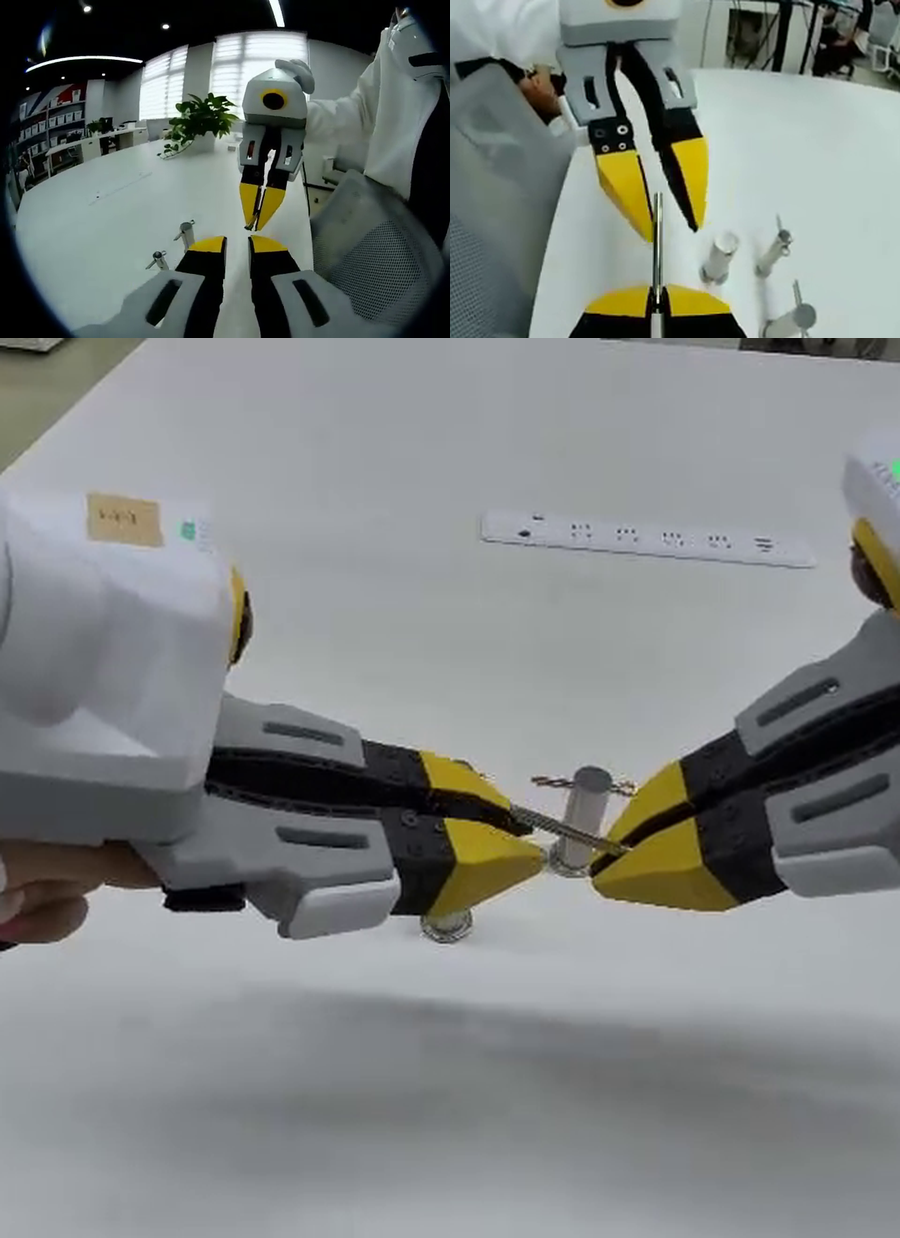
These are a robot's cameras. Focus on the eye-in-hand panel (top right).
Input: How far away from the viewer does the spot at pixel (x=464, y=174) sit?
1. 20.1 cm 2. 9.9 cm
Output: 1
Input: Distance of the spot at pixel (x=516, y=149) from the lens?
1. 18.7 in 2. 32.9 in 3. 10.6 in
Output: 3
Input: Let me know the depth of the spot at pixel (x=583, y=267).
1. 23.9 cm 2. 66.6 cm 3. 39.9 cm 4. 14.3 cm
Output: 1
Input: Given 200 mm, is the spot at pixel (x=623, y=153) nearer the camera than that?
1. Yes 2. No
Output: 1
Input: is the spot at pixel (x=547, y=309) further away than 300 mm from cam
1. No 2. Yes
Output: 1
